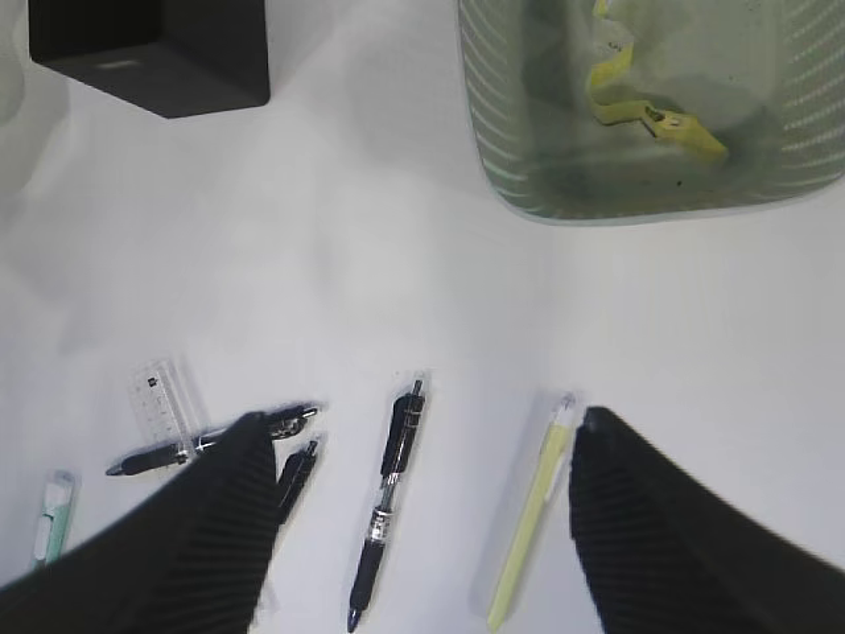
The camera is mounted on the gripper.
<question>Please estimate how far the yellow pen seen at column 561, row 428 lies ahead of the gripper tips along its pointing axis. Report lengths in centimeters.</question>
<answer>17.2</answer>
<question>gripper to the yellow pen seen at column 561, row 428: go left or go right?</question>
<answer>right</answer>
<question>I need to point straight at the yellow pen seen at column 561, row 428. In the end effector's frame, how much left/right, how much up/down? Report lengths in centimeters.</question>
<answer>right 7.6; down 12.8</answer>
